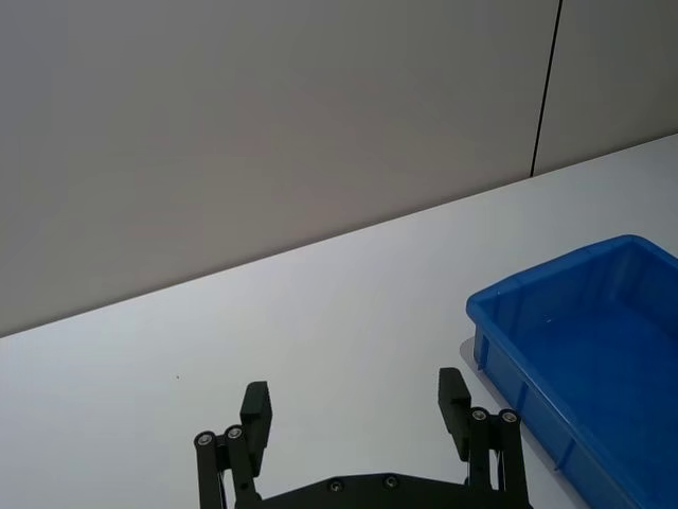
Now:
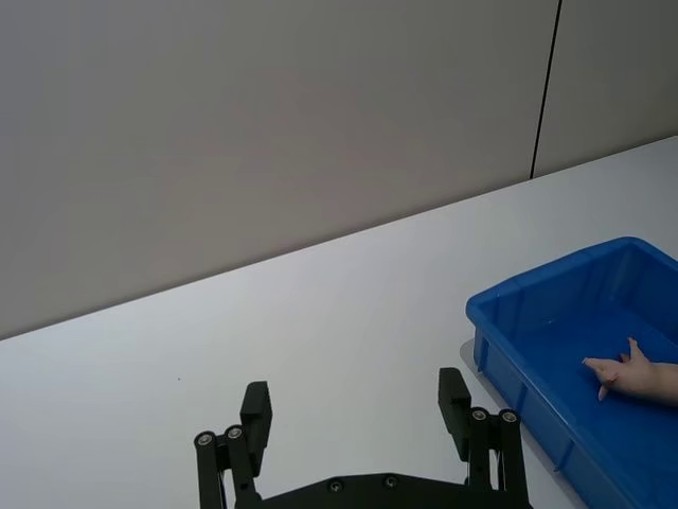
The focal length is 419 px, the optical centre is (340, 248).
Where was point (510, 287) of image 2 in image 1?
[510, 286]
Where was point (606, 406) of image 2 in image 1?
[606, 404]
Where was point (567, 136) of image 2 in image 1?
[567, 134]
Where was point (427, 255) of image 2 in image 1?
[427, 253]
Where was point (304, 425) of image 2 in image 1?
[304, 424]
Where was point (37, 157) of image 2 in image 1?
[35, 154]
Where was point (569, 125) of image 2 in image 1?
[569, 124]
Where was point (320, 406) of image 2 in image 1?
[319, 405]
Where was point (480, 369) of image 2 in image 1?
[480, 367]
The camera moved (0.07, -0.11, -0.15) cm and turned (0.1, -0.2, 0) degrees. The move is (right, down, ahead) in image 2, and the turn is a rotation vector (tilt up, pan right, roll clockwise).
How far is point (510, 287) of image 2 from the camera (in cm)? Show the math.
In image 1: (510, 286)
Lens distortion: small
With the camera's turn undone = (510, 286) rotated by (-0.1, 0.2, 0) degrees = (512, 287)
Parallax in x = 512 − 510 = 2 px, too small to triangulate
Depth by eye ≈ 33.6 cm
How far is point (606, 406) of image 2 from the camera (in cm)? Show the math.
In image 1: (606, 404)
Lens distortion: small
With the camera's turn undone = (606, 404) rotated by (-0.1, 0.2, 0) degrees = (608, 405)
Parallax in x = 608 − 606 = 2 px, too small to triangulate
Depth by eye ≈ 32.0 cm
